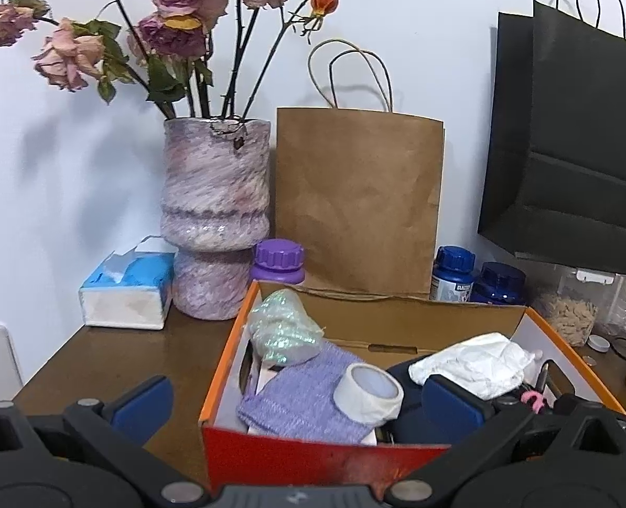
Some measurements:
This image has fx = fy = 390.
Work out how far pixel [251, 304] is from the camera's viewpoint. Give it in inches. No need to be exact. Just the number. 14
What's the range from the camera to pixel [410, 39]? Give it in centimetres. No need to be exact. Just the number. 46
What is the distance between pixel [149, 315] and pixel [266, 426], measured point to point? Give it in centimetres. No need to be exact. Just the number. 23
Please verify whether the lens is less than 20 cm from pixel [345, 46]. no
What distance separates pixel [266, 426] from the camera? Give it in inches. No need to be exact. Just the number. 10
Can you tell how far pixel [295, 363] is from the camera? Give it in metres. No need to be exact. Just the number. 0.33
